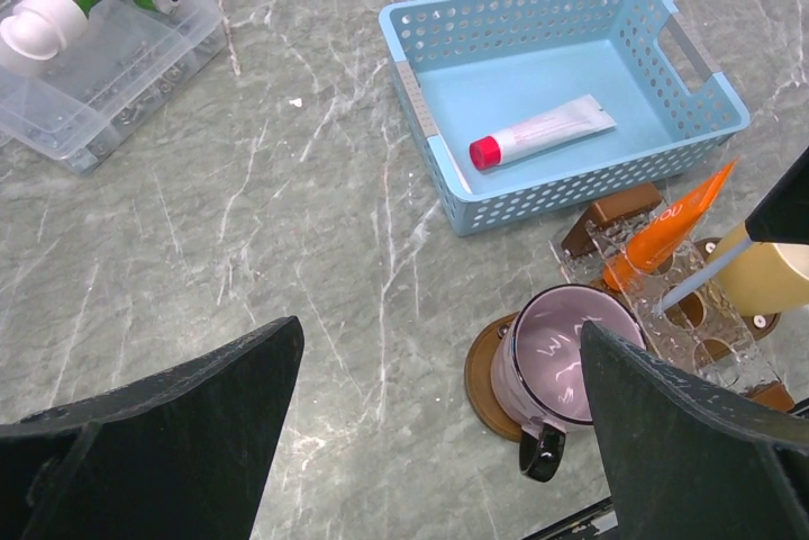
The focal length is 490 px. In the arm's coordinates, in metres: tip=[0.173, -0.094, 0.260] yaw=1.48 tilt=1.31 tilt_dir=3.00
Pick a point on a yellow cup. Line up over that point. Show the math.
Yellow cup: pixel (780, 276)
Where the gripper would land: (397, 427)
Offset right in the image ≈ 0.257 m
Offset up in the image ≈ 0.094 m
Image right, in the arm's axes = (cos(yaw), sin(yaw)) = (cos(1.48), sin(1.48)) = (0.091, 0.996)
Image up, in the arm's axes = (-sin(yaw), cos(yaw)) = (-0.996, 0.091)
Move = offset right × image right + offset up × image up = 0.257 × (0.091, 0.996) + 0.094 × (-0.996, 0.091) = (-0.070, 0.265) m
New position = tip + move = (0.173, -0.094) + (-0.070, 0.265) = (0.103, 0.171) m
Length of the move = √((-0.070)² + 0.265²) = 0.274 m
Already lined up (within 0.02 m)? 0.274 ≥ 0.02, so no
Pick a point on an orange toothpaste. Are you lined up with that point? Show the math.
Orange toothpaste: pixel (651, 248)
Where the gripper would land: (397, 427)
Offset right in the image ≈ 0.165 m
Offset up in the image ≈ 0.112 m
Image right, in the arm's axes = (cos(yaw), sin(yaw)) = (cos(1.48), sin(1.48)) = (0.091, 0.996)
Image up, in the arm's axes = (-sin(yaw), cos(yaw)) = (-0.996, 0.091)
Move = offset right × image right + offset up × image up = 0.165 × (0.091, 0.996) + 0.112 × (-0.996, 0.091) = (-0.097, 0.175) m
New position = tip + move = (0.173, -0.094) + (-0.097, 0.175) = (0.076, 0.081) m
Length of the move = √((-0.097)² + 0.175²) = 0.200 m
Lined up (within 0.02 m)? 0.200 ≥ 0.02, so no
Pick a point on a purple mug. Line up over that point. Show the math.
Purple mug: pixel (554, 309)
Where the gripper would land: (397, 427)
Offset right in the image ≈ 0.100 m
Offset up in the image ≈ 0.070 m
Image right, in the arm's axes = (cos(yaw), sin(yaw)) = (cos(1.48), sin(1.48)) = (0.091, 0.996)
Image up, in the arm's axes = (-sin(yaw), cos(yaw)) = (-0.996, 0.091)
Move = offset right × image right + offset up × image up = 0.100 × (0.091, 0.996) + 0.070 × (-0.996, 0.091) = (-0.061, 0.106) m
New position = tip + move = (0.173, -0.094) + (-0.061, 0.106) = (0.112, 0.012) m
Length of the move = √((-0.061)² + 0.106²) = 0.122 m
Already lined up (within 0.02 m)? 0.122 ≥ 0.02, so no
